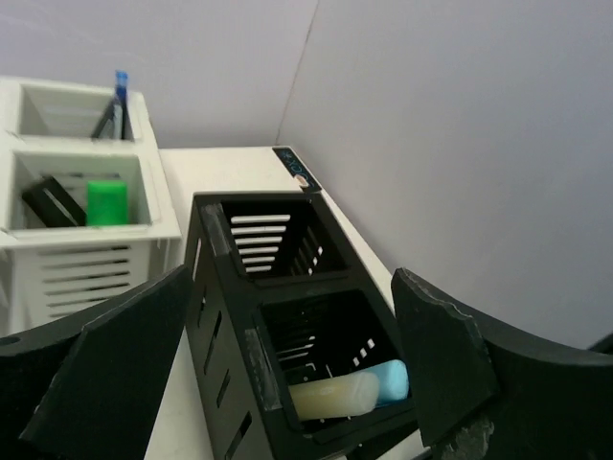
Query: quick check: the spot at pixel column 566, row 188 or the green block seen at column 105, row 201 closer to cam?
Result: The green block seen at column 105, row 201
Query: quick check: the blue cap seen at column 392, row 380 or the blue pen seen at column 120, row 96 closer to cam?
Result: The blue cap
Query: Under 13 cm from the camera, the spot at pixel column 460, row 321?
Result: Yes
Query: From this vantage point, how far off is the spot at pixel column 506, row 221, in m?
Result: About 0.357 m
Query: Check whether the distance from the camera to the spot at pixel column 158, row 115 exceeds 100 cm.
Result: No
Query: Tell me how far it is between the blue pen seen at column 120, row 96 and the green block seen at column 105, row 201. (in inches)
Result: About 4.5 in
